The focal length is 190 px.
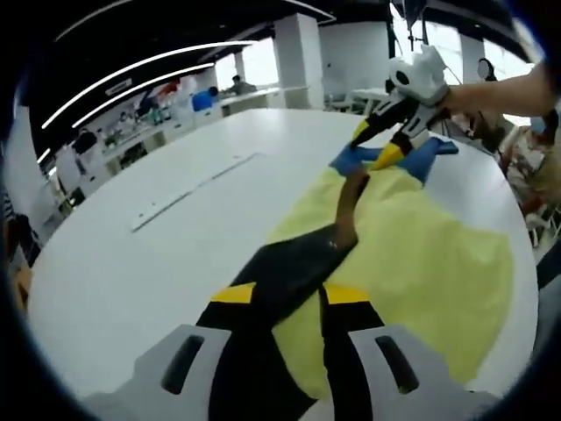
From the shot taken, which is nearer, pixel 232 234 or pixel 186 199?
pixel 232 234

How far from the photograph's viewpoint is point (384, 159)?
0.732ft

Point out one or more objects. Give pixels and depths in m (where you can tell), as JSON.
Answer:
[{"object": "thin pale strip", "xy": [188, 189], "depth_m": 0.301}, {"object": "white table", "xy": [114, 264]}, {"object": "brown collar strip", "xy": [351, 197], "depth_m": 0.203}, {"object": "yellow garment", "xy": [421, 254]}, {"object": "blue sleeve", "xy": [351, 160], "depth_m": 0.265}]

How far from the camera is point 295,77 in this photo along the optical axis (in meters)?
3.415

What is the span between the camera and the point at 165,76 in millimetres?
3860

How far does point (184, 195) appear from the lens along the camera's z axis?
0.289 metres

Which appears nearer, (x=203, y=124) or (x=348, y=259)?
(x=348, y=259)

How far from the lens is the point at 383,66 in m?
2.959

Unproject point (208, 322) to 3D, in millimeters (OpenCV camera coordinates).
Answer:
(-37, 53, 68)

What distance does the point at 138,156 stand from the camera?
10.756ft

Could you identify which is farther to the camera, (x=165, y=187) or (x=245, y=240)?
(x=165, y=187)

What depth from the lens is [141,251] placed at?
0.629ft

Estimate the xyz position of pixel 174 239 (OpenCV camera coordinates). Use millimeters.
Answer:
(-146, 42, 206)

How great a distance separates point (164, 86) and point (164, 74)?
1.595ft

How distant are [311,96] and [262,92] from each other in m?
1.345

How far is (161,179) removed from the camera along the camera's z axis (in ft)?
1.206

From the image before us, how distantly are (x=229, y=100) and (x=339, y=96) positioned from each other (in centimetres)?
190.8

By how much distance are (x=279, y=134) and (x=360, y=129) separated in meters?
0.262
